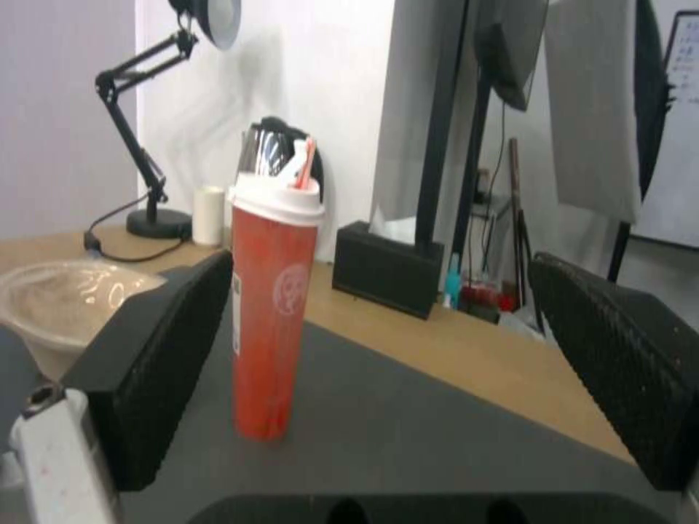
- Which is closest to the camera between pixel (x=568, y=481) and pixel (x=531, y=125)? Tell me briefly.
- pixel (x=568, y=481)
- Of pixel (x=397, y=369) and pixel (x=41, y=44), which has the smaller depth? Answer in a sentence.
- Pixel (x=397, y=369) is closer.
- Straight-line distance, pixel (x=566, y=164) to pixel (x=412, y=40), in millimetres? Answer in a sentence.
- It's about 1245 mm.
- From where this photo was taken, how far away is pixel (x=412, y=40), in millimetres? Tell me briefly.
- Somewhere near 811 mm.
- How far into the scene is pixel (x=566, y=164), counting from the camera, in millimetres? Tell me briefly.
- 1680 mm.
